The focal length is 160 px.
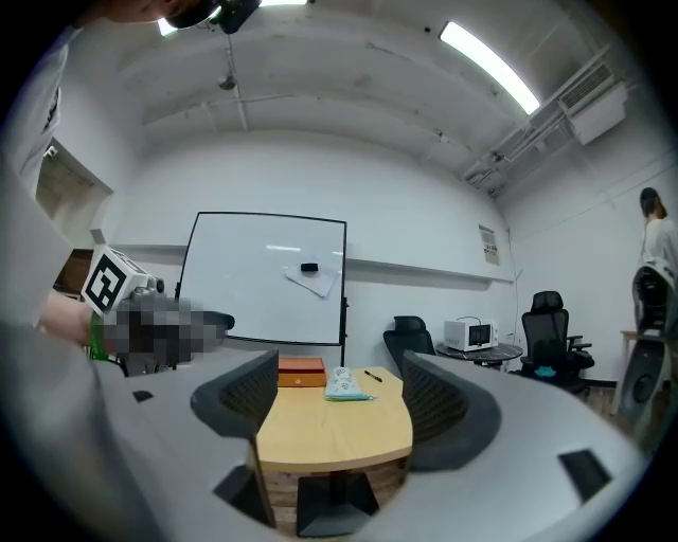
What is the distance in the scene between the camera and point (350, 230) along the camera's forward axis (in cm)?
130.4

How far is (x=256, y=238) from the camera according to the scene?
995 millimetres

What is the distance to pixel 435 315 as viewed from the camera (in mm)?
1485

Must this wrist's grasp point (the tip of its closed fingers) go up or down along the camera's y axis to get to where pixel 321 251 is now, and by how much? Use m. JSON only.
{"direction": "up", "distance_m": 0.208}

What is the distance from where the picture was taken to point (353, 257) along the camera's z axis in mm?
1261

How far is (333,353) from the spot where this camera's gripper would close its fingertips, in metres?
1.26

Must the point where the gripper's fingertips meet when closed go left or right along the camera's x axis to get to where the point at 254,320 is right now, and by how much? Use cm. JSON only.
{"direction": "left", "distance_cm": 51.5}

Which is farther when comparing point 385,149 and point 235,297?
point 385,149

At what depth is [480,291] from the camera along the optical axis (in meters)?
1.70

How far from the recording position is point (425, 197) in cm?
159.0

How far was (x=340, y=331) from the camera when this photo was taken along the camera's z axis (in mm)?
1006

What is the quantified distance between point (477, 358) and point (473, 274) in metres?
1.06

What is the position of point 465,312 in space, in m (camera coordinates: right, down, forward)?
(1.490, 0.455, 1.573)

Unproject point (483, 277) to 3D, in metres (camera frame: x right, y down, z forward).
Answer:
(1.819, 0.045, 1.612)

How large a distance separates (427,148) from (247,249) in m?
2.30

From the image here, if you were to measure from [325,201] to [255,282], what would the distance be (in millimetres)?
876

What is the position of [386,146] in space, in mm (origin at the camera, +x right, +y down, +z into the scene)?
(591, -1605, 1655)

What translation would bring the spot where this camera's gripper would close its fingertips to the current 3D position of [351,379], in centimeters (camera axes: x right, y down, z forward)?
(5.5, 36.5, 46.2)

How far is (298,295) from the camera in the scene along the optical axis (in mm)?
990

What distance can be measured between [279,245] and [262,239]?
0.407 ft

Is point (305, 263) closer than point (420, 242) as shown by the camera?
Yes

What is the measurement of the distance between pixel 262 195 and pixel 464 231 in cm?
223.8

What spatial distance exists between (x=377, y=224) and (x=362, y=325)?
0.89 metres

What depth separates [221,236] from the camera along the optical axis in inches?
37.23
